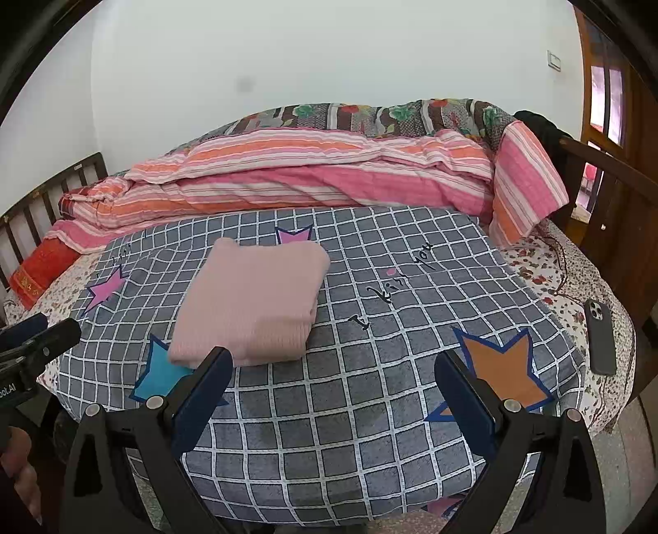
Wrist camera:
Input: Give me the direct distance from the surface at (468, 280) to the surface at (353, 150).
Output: around 0.400 m
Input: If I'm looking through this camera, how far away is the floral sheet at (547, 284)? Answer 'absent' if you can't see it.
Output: around 0.361 m
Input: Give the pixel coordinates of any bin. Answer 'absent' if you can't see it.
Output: absent
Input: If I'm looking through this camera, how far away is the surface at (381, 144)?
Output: around 0.566 m
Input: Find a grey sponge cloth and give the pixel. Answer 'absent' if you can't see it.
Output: absent
